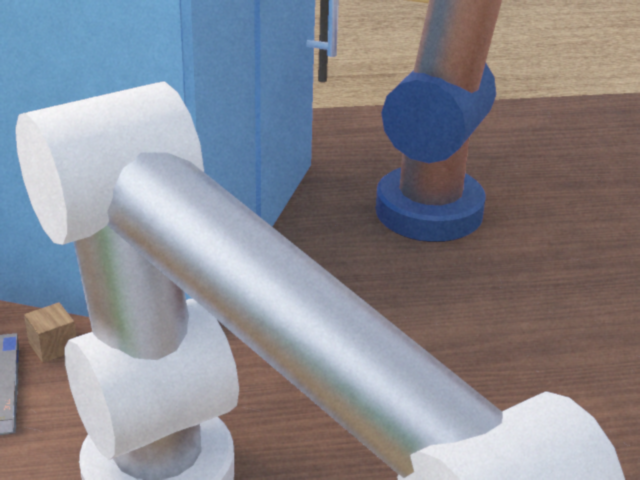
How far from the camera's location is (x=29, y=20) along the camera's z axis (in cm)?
88.5

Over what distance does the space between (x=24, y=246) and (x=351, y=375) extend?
1.612ft

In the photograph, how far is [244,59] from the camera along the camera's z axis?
3.311 ft

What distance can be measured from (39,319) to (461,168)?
48.7 cm

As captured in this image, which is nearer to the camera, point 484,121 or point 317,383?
point 317,383

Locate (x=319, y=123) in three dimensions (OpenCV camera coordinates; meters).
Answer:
(-0.001, -0.158, 1.421)

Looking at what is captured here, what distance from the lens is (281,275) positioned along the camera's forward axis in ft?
2.210

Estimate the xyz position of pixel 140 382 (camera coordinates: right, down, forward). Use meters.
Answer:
(-0.130, 0.103, 0.760)

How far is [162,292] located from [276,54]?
0.411m

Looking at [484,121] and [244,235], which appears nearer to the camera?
[244,235]

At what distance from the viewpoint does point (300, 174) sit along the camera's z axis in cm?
127.6

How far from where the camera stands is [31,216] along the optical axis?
1.000m

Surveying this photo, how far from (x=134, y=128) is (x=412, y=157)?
48.5cm

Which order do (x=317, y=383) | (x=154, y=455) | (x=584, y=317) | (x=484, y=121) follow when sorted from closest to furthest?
(x=317, y=383)
(x=154, y=455)
(x=584, y=317)
(x=484, y=121)

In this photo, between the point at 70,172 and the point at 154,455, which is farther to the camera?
the point at 154,455

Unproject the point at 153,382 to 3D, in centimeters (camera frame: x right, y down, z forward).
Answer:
(-12.2, 10.4, 76.4)

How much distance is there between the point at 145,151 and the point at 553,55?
2.846 m

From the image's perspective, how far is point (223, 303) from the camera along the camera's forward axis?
0.683m

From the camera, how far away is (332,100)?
3051 millimetres

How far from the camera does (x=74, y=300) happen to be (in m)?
1.045

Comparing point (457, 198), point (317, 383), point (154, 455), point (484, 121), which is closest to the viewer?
point (317, 383)

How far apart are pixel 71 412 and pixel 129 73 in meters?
0.305

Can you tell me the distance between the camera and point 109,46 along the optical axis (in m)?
0.879
